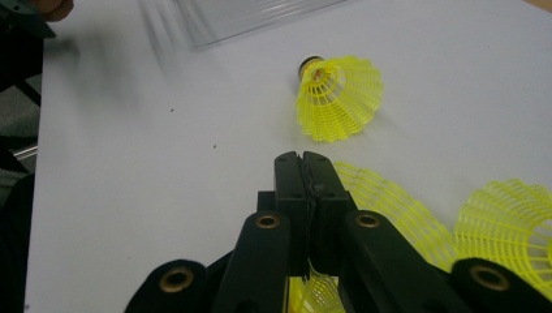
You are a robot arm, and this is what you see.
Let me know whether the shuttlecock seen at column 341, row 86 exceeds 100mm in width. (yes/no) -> no
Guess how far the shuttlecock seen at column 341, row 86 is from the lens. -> Looks like 0.23m.
